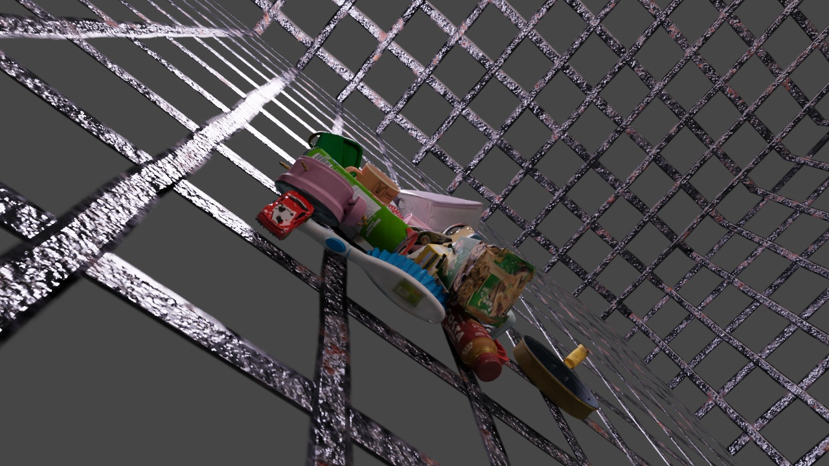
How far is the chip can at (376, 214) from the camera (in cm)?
101.2
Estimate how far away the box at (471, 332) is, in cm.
106.7
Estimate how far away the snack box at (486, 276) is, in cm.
97.5
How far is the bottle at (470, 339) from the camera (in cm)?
93.7
